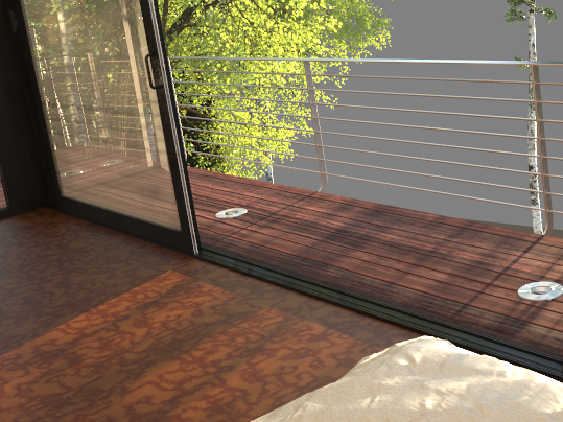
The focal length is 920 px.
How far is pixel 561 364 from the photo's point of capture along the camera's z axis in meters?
2.86

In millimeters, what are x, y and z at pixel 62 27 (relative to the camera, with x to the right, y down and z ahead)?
(-1185, -1000, 5114)

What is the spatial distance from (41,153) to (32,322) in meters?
2.13

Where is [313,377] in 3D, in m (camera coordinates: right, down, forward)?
(0.11, 0.54, 3.10)

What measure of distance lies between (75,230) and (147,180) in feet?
2.77

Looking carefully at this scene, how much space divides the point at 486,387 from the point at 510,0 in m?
22.2

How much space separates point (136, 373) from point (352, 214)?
5.72 ft

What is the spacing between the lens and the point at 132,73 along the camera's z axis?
15.0ft

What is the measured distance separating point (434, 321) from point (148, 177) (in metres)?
1.95

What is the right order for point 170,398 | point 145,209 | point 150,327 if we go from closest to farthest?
point 170,398 < point 150,327 < point 145,209

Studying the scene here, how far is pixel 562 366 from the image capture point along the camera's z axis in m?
2.84

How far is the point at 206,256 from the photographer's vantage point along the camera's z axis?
4.50 meters

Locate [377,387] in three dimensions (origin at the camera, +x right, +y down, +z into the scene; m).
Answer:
(0.17, 0.31, 1.65)

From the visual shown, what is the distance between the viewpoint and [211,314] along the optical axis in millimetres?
3794

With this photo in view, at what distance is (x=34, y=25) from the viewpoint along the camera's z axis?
5.42 metres

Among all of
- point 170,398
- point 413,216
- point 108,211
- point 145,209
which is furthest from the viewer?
point 108,211

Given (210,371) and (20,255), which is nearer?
(210,371)

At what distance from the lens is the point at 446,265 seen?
3846 millimetres

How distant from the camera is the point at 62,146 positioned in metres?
5.58

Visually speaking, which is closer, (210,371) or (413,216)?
(210,371)

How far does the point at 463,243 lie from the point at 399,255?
293 millimetres

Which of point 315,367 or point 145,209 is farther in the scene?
point 145,209

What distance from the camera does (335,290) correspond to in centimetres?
379
